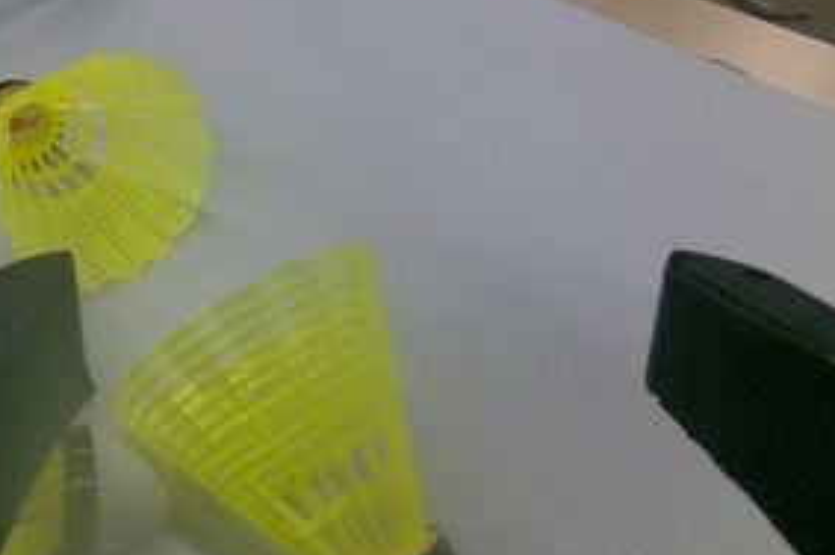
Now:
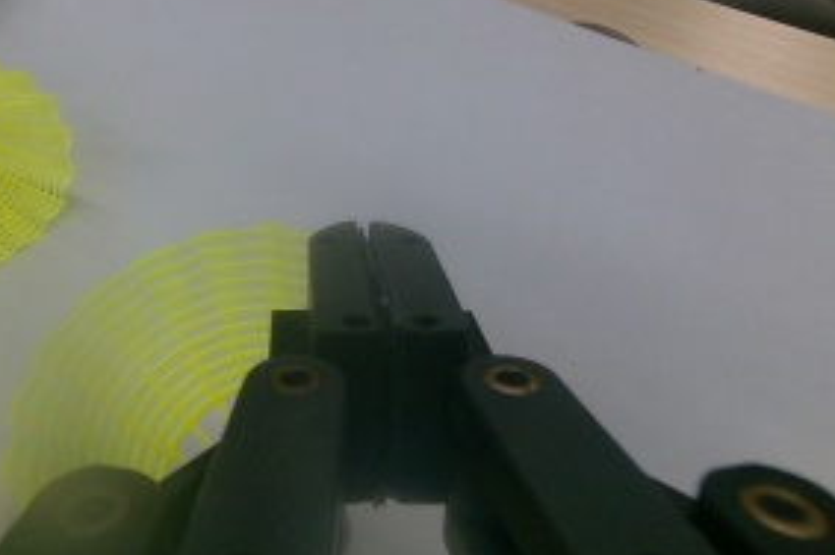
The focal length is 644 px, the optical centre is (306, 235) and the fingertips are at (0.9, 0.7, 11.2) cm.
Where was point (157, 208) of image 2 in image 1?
[292, 227]
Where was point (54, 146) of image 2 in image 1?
[188, 152]
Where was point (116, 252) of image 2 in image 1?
[252, 275]
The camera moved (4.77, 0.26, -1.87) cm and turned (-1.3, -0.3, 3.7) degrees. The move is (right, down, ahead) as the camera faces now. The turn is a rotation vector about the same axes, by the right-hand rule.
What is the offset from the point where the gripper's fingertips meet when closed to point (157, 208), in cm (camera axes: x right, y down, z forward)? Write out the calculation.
Same point in image 1: (292, 227)
Lens distortion: small
Without the rotation = (292, 227) rotated by (1.3, 0.3, -3.7) degrees = (294, 213)
Parallax in x = 294 - 157 = 137 px
Pixels from centre = 294 - 306 = -12 px
Depth = (focal length * move right - pixels from centre * move ahead) / parallax = (644 * 4.77 - (-12) * (-1.87)) / 137 = (3071.88 - 22.44) / 137 = 3049.44 / 137 = 22.3 cm
Right of the camera = (x - centre x) * depth / focal length = (157 - 306) * 22.3 / 644 = -5.2 cm
Down from the camera = (y - centre y) * depth / focal length = (208 - 235) * 22.3 / 644 = -0.9 cm
Offset = (right, down, depth) - fingertips = (-5.2, -0.9, 22.3) - (0.9, 0.7, 11.2) = (-6.1, -1.6, 11.1) cm
Between the fingers? no
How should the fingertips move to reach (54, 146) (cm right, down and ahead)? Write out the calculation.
Same point in image 1: (188, 152)
Lens distortion: small
Without the rotation = (188, 152) rotated by (1.3, 0.3, -3.7) degrees = (186, 145)
Parallax in x = 186 - 54 = 132 px
Pixels from centre = 186 - 306 = -120 px
Depth = (focal length * move right - pixels from centre * move ahead) / parallax = (644 * 4.77 - (-120) * (-1.87)) / 132 = (3071.88 - 224.4) / 132 = 2847.48 / 132 = 21.6 cm
Right of the camera = (x - centre x) * depth / focal length = (54 - 306) * 21.6 / 644 = -8.5 cm
Down from the camera = (y - centre y) * depth / focal length = (146 - 235) * 21.6 / 644 = -3.0 cm
Offset = (right, down, depth) - fingertips = (-8.5, -3.0, 21.6) - (0.9, 0.7, 11.2) = (-9.4, -3.7, 10.4) cm
Between the fingers? no
